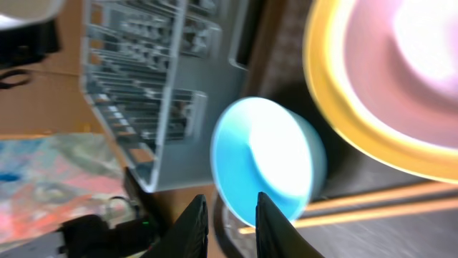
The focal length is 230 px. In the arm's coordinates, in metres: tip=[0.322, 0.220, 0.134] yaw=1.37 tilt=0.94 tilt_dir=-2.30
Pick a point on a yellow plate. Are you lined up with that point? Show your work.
Yellow plate: pixel (428, 160)
Going straight down, the gripper lands at: (360, 171)
Offset right in the picture ≈ 0.044 m
Offset up in the picture ≈ 0.014 m
Picture right, in the arm's axes = (cos(yaw), sin(yaw)) = (cos(1.37), sin(1.37)) = (0.199, 0.980)
Picture up, in the arm's axes = (-sin(yaw), cos(yaw)) = (-0.980, 0.199)
Move = offset right × picture right + offset up × picture up = 0.044 × (0.199, 0.980) + 0.014 × (-0.980, 0.199) = (-0.005, 0.046) m
New position = tip + move = (0.322, 0.220) + (-0.005, 0.046) = (0.317, 0.266) m
Length of the move = √((-0.005)² + 0.046²) = 0.046 m
Lined up (within 0.02 m)? 0.046 ≥ 0.02, so no
